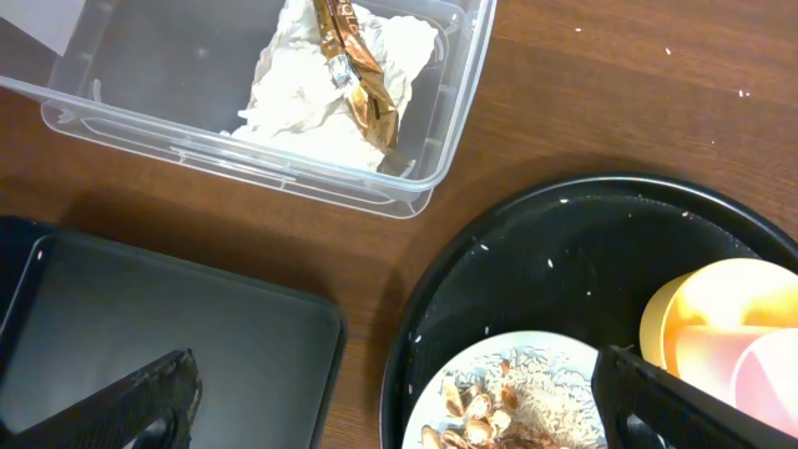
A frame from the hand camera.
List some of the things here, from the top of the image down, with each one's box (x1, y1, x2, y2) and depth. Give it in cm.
1. clear plastic container: [0, 0, 495, 218], 33.4 cm
2. gold foil wrapper: [314, 0, 408, 176], 29.7 cm
3. crumpled white tissue: [232, 0, 438, 171], 31.0 cm
4. black round tray: [380, 173, 798, 449], 32.0 cm
5. black rectangular tray: [0, 218, 347, 448], 30.7 cm
6. yellow cup: [640, 259, 798, 377], 29.3 cm
7. pink cup: [731, 329, 798, 438], 22.5 cm
8. white plate: [401, 331, 597, 449], 29.8 cm
9. pistachio shell: [443, 377, 464, 418], 29.5 cm
10. pistachio shell: [465, 394, 491, 419], 29.3 cm
11. pistachio shell: [488, 410, 511, 437], 28.9 cm

